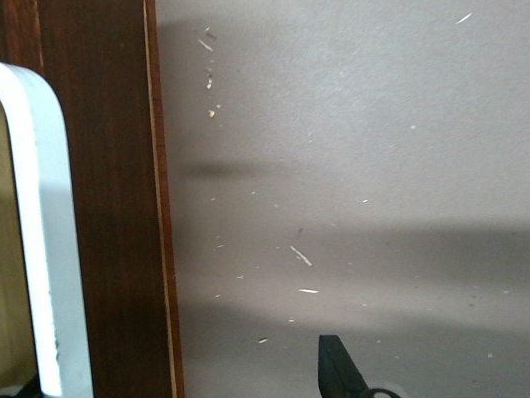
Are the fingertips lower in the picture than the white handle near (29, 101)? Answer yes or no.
yes
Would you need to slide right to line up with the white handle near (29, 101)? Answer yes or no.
no
